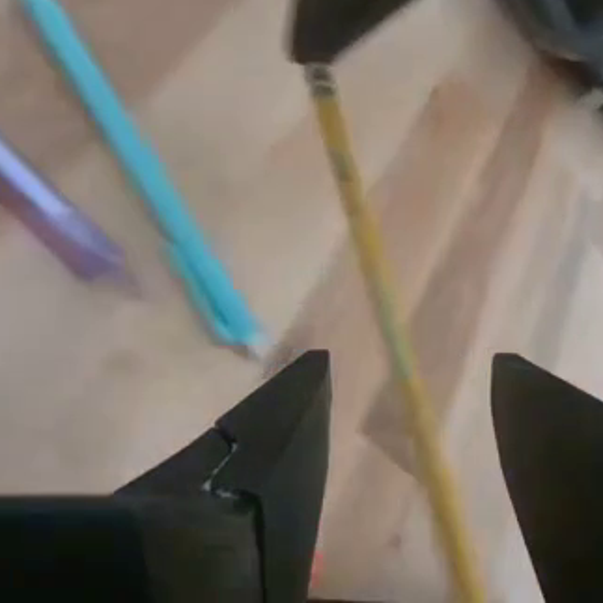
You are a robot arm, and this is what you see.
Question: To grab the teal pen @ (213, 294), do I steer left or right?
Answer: left

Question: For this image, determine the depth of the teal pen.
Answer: 19.4 centimetres

